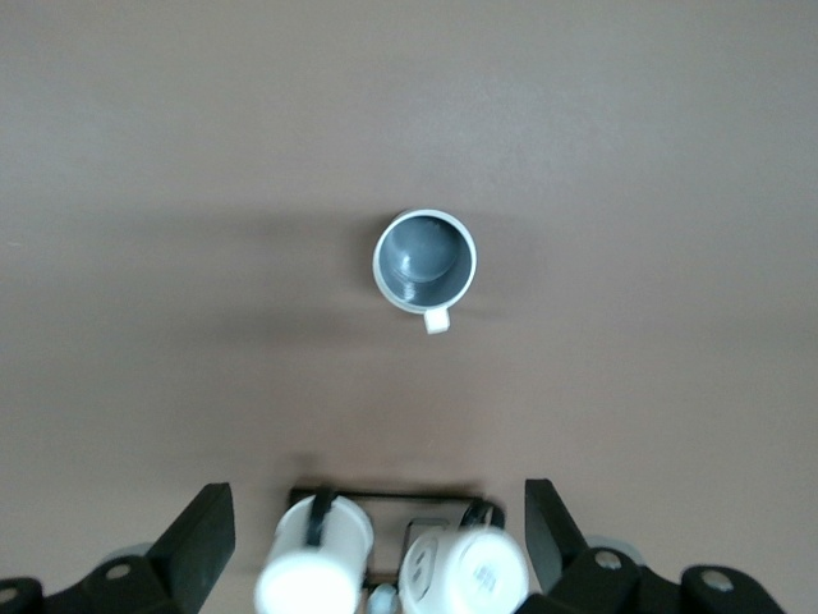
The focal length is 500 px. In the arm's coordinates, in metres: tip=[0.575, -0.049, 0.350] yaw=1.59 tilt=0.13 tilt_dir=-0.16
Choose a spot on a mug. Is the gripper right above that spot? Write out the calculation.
Mug: at (467, 569)
Where the gripper would land: (403, 301)
Offset right in the image ~ 0.052 m
Offset up in the image ~ -0.216 m
Image right, in the arm's axes = (cos(yaw), sin(yaw)) = (cos(1.59), sin(1.59)) = (-0.019, 1.000)
Image up, in the arm's axes = (-sin(yaw), cos(yaw)) = (-1.000, -0.019)
Move = offset right * image right + offset up * image up = 0.052 * (-0.019, 1.000) + (-0.216) * (-1.000, -0.019) = (0.215, 0.056) m
Target = tip + move = (0.575, -0.049) + (0.215, 0.056) = (0.790, 0.007) m
Distance to move = sqrt(0.215**2 + 0.056**2) = 0.222 m
Lined up (within 0.02 m)? 0.222 >= 0.02, so no
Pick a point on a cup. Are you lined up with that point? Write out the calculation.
Cup: at (313, 572)
Where the gripper would land: (403, 301)
Offset right in the image ~ -0.077 m
Offset up in the image ~ -0.215 m
Image right, in the arm's axes = (cos(yaw), sin(yaw)) = (cos(1.59), sin(1.59)) = (-0.019, 1.000)
Image up, in the arm's axes = (-sin(yaw), cos(yaw)) = (-1.000, -0.019)
Move = offset right * image right + offset up * image up = -0.077 * (-0.019, 1.000) + (-0.215) * (-1.000, -0.019) = (0.216, -0.073) m
Target = tip + move = (0.575, -0.049) + (0.216, -0.073) = (0.791, -0.122) m
Distance to move = sqrt(0.216**2 + (-0.073)**2) = 0.228 m
Lined up (within 0.02 m)? 0.228 >= 0.02, so no
